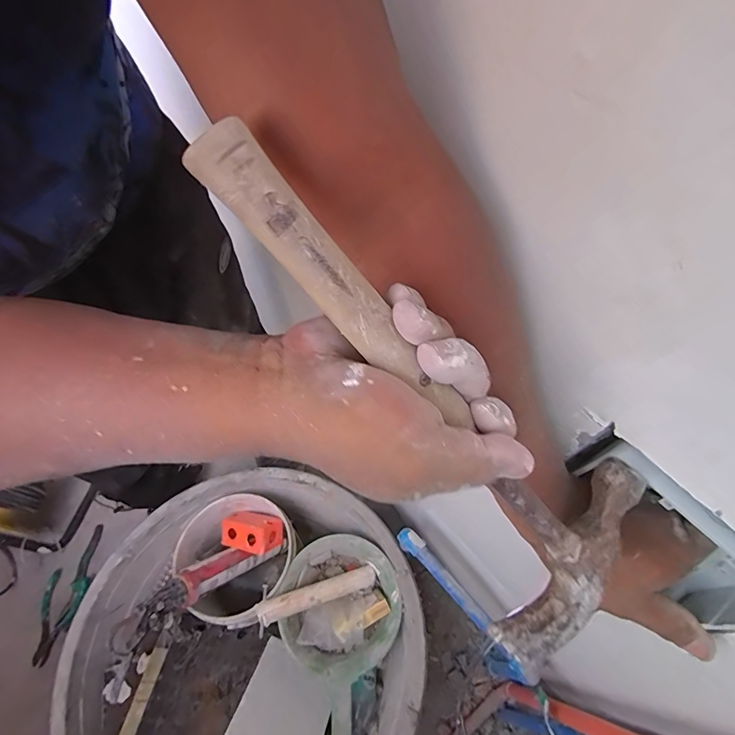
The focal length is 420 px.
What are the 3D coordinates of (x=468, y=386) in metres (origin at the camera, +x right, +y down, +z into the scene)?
(0.043, 0.008, 0.182)

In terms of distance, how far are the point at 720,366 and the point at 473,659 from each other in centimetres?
83.8

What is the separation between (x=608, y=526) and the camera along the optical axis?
0.227 metres

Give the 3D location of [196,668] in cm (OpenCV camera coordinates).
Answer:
(-28.8, 50.6, 71.2)

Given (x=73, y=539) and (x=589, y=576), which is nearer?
(x=589, y=576)

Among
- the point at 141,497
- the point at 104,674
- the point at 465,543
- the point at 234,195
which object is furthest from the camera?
the point at 141,497

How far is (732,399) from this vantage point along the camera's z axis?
0.607 feet

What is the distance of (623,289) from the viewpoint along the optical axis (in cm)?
19.4

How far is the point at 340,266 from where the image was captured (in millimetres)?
162

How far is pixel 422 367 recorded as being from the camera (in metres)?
0.175

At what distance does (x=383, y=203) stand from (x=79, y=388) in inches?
5.90

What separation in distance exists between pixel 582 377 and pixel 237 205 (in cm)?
20.6

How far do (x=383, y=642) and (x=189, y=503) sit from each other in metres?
0.417

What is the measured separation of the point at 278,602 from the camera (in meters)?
0.669

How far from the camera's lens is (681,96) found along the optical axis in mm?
140

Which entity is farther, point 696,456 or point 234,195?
point 696,456

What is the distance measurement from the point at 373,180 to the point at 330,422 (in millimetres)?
107

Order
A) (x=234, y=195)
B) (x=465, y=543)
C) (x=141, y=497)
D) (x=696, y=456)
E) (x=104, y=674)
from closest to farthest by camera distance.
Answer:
(x=234, y=195) → (x=696, y=456) → (x=465, y=543) → (x=104, y=674) → (x=141, y=497)

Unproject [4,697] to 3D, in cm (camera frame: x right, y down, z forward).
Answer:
(-73.2, 66.6, 85.3)

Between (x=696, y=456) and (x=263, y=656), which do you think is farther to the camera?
(x=263, y=656)

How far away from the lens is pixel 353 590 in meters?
0.733

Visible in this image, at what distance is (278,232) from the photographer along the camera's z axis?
0.507 ft

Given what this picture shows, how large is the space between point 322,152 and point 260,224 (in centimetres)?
4.7
